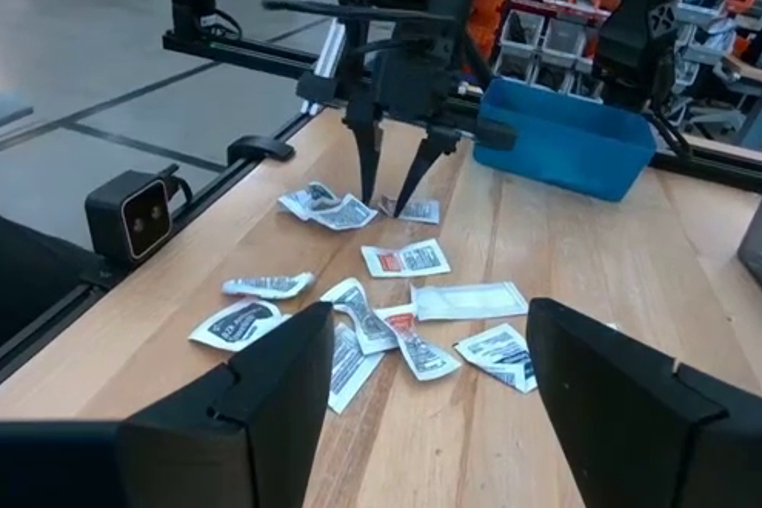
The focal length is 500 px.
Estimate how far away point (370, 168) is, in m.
0.420
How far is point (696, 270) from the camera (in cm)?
44.2
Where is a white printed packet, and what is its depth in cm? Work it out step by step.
Location: (280, 287)
Edge pixels: (224, 291), (308, 285)
Span in the image = sqrt((308 - 224)^2 + (291 - 285)^2) = 84 px
True span: about 5.4 cm
Distance = focal length * true span / span in the image = 500 * 5.4 / 84 = 32.1 cm
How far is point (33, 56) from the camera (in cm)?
261.0
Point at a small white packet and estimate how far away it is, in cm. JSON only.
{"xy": [417, 260], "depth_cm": 38.4}
